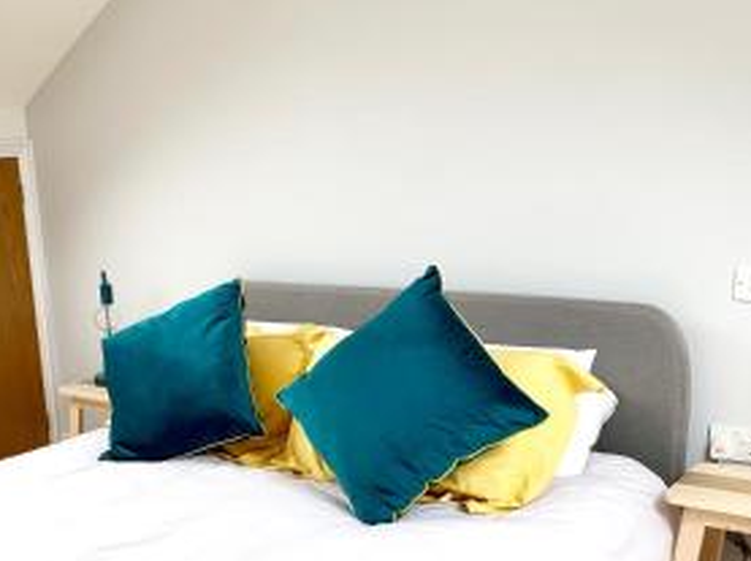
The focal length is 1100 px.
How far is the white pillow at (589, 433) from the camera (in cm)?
277.0
